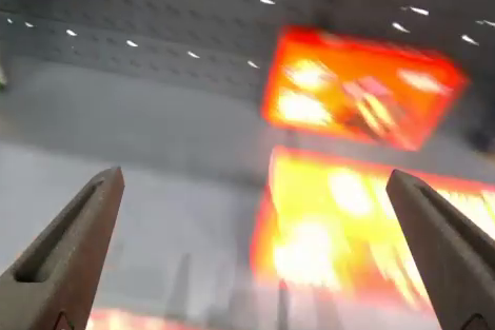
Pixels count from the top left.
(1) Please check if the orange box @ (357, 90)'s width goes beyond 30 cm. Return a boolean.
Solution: False
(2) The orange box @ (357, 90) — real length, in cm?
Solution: 21 cm.
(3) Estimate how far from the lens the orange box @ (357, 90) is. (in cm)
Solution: 40 cm.
